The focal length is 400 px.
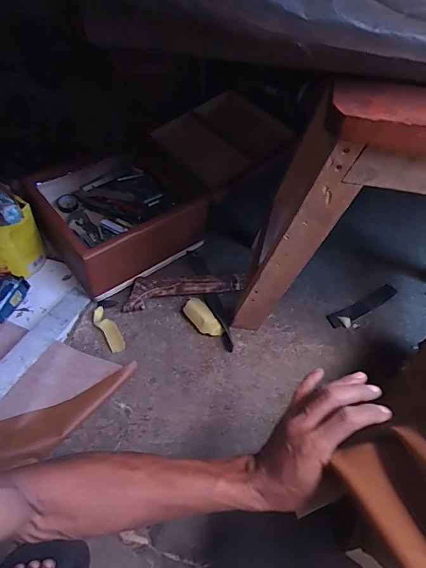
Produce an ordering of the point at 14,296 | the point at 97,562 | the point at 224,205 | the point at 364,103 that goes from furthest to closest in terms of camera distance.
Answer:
the point at 224,205 > the point at 14,296 > the point at 97,562 > the point at 364,103

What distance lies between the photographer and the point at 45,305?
78.4cm

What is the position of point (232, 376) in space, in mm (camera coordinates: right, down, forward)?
(37, 170, 729)

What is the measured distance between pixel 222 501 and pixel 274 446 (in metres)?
0.07

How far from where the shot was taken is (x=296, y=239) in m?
0.56

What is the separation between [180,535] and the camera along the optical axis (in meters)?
0.58

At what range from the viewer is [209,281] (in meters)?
0.82

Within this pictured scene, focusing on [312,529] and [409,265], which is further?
[409,265]

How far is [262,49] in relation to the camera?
0.43 m

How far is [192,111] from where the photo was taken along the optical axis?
0.95 m

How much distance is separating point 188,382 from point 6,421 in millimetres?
305

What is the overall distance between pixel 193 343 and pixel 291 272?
25.2 cm

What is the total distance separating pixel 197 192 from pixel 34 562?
68.7cm

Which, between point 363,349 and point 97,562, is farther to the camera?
point 363,349

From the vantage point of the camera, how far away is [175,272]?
2.850ft

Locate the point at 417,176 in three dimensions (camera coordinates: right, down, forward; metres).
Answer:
(0.226, -0.119, 0.441)

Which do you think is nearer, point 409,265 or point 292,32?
point 292,32

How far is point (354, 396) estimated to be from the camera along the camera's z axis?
1.300 feet

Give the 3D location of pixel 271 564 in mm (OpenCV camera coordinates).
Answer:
(82, 395, 560)

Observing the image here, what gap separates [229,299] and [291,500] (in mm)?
480

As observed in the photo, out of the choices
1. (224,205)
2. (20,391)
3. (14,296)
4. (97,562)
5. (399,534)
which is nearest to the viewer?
(399,534)

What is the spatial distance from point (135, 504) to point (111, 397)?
325mm

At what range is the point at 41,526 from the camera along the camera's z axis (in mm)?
376
